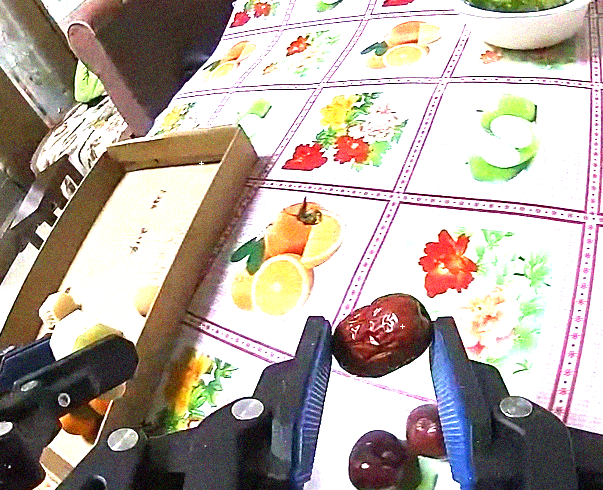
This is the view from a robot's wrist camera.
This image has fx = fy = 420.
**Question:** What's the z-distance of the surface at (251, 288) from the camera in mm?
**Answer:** 279 mm

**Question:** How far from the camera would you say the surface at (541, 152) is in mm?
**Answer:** 231 mm

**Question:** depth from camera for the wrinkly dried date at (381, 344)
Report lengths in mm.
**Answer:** 115 mm

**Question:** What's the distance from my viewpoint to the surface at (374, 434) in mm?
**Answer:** 170 mm

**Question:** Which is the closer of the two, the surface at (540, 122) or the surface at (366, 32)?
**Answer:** the surface at (540, 122)

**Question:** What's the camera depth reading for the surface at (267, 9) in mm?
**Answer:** 522 mm

